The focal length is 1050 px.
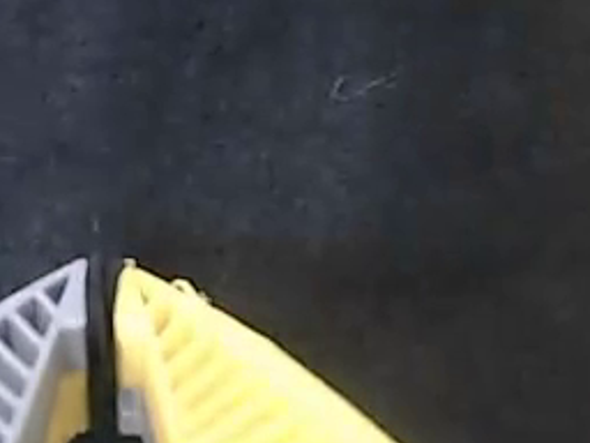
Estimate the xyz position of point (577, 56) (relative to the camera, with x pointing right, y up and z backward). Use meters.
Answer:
(0.037, 0.022, -0.144)

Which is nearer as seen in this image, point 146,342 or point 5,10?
point 146,342

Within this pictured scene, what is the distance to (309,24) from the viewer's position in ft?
0.457

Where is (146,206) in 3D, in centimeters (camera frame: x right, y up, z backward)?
(-1.9, 0.2, -13.6)

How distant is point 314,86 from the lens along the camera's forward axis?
13.9 centimetres

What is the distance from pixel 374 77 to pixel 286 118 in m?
0.013

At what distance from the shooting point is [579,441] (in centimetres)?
14.2

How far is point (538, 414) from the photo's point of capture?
5.57 inches

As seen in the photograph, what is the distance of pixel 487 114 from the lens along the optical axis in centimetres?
14.2

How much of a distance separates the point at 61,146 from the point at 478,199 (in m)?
0.055

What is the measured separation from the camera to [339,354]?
0.138 metres

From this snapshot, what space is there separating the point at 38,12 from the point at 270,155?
0.119 ft

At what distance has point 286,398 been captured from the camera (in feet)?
0.342

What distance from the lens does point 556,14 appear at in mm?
144

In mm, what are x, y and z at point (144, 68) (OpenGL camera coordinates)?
(-20, 20, -136)

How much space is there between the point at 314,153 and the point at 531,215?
2.9 centimetres

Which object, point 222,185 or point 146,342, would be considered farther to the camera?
point 222,185

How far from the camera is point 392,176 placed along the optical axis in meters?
0.140

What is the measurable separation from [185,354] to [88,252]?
3.0cm

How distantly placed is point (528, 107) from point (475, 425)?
4.1 cm
